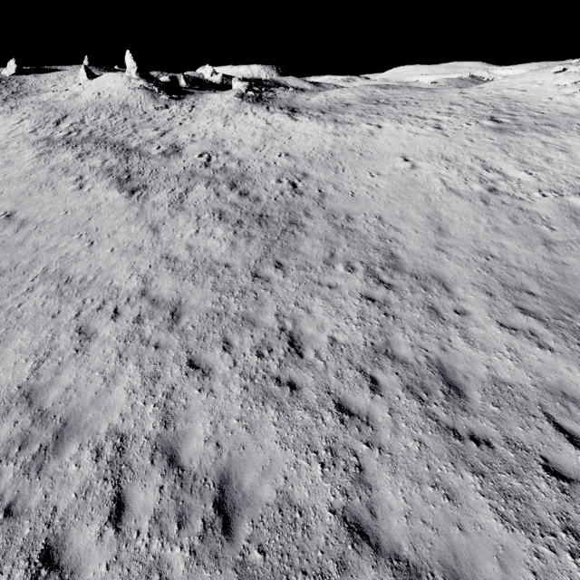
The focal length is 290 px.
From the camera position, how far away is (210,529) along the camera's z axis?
5055mm

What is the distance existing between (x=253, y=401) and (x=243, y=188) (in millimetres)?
12966

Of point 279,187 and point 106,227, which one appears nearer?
point 106,227

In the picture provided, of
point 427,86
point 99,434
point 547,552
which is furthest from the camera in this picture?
point 427,86

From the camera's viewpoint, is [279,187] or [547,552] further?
[279,187]

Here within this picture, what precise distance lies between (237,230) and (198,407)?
844 cm

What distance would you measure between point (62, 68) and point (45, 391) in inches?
2958

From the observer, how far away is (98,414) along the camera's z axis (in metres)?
6.84

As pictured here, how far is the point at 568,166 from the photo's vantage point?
1709 centimetres

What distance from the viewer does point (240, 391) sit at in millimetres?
7203

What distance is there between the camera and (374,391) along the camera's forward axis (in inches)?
279

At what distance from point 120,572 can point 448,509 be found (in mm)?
5619

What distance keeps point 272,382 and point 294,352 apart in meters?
1.11

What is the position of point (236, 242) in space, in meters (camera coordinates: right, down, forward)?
(-2.33, -2.06, 12.54)

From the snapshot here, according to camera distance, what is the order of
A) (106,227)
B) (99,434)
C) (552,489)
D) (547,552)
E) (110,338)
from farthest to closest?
(106,227), (110,338), (99,434), (552,489), (547,552)

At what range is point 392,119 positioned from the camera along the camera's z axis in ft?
86.2

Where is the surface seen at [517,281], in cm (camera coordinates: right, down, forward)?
(809, -31, 1030)

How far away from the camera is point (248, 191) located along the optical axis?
16328mm

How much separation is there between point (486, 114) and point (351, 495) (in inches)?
1232

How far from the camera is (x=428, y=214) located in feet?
46.3

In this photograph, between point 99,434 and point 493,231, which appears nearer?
point 99,434

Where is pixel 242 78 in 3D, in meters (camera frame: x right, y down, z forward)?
(-7.44, -33.11, 45.38)

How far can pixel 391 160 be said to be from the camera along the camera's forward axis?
19297 mm
